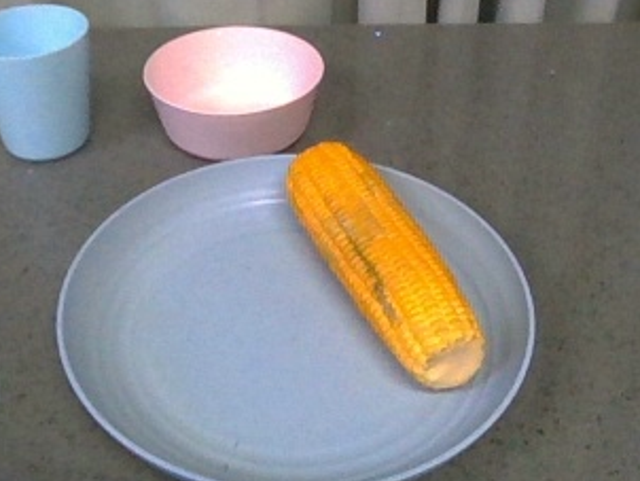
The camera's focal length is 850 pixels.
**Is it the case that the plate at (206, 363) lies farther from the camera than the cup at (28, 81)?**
No.

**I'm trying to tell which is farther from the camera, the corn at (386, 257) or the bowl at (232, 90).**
It would be the bowl.

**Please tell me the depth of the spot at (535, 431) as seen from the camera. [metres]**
Around 0.387m.

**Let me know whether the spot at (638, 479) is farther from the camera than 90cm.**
No.

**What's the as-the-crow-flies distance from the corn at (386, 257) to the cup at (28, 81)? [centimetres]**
Close to 24.8cm.

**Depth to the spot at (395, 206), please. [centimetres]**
Around 43.0cm.

